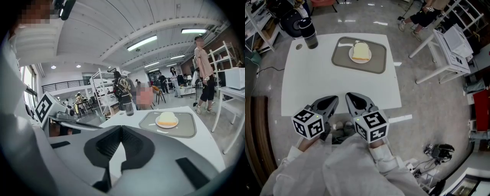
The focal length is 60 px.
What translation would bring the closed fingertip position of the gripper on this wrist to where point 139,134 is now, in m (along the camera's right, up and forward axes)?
(0.032, -0.003, -0.030)

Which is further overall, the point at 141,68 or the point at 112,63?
the point at 141,68

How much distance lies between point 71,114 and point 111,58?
3.610 metres

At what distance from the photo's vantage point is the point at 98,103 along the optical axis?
7.545ft

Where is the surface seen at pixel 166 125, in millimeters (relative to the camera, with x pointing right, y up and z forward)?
(268, -177, 275)

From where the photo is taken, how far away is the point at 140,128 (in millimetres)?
357

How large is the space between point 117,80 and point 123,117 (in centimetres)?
110.6

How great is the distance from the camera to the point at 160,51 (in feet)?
8.461

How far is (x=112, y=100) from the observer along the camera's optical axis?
2.227 metres

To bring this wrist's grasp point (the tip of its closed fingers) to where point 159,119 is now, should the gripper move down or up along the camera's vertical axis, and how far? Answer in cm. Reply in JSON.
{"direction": "down", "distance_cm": 9.7}

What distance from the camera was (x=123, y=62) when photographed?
371.9cm

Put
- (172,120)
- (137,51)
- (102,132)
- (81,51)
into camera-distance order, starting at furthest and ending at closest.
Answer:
(137,51), (81,51), (172,120), (102,132)

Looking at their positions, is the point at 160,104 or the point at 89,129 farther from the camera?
the point at 160,104

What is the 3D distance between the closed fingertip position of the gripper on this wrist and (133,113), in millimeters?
531

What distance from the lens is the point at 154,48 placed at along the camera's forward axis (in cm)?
248.1

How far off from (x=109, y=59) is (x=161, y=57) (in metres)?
4.262

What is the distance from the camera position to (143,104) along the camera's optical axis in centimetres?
218.5

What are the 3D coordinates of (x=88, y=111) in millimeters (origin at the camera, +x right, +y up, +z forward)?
(-2319, -994, 3572)

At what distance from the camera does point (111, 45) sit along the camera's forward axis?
186.1 cm

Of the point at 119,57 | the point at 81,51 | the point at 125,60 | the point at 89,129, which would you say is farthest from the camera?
the point at 125,60

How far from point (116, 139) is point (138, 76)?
5639 millimetres

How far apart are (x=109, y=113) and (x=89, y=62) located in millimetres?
2461

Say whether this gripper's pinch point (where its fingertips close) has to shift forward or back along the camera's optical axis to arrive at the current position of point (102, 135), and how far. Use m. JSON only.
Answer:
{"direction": "back", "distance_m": 0.038}

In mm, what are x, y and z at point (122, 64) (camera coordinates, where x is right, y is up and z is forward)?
(11, 2438, 3994)

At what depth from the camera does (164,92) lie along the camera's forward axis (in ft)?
12.273

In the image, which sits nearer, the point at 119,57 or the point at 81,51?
the point at 81,51

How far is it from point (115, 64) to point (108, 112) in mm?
3013
